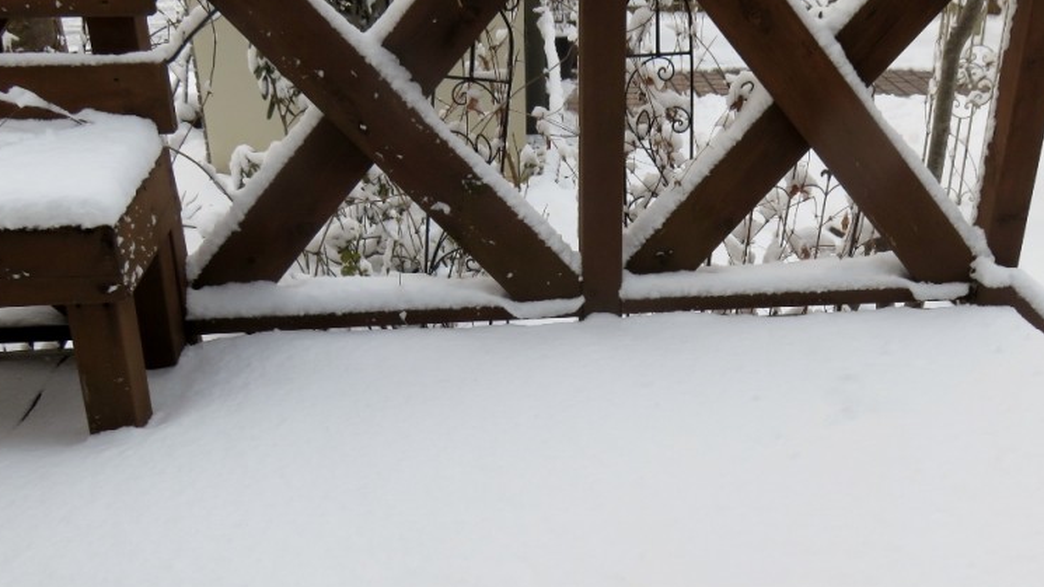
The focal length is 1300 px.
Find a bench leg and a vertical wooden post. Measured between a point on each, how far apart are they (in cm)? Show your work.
Bench leg: at (164, 301), depth: about 225.4 cm
Vertical wooden post: at (603, 95), depth: about 228.6 cm
Difference across the image: about 84.3 cm
Depth difference = 228.6 - 225.4 = 3.2 cm
Total distance = sqrt(difference across the image^2 + depth difference^2) = sqrt(84.3^2 + 3.2^2) = 84.4 cm
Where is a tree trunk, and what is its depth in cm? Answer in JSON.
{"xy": [955, 67], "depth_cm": 368.5}
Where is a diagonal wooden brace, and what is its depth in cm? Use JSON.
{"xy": [366, 90], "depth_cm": 222.0}
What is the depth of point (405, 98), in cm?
224.1
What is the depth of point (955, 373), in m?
2.262
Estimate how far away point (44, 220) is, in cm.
189.7
